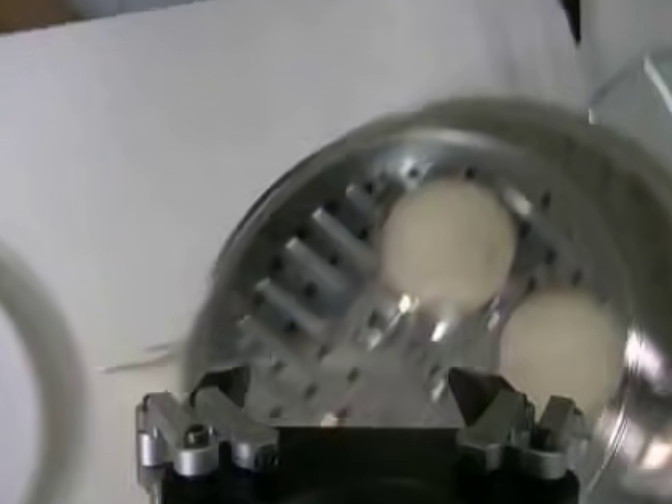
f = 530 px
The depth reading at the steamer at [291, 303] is 0.30 m.
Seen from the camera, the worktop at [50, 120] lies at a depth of 0.41 m.
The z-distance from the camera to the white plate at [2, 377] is 0.40 m.
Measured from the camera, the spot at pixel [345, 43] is 0.45 m away.
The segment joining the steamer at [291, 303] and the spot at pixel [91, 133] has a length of 0.23 m.
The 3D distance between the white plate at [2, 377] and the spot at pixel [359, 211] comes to 0.31 m.
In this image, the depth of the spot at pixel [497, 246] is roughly 0.30 m.
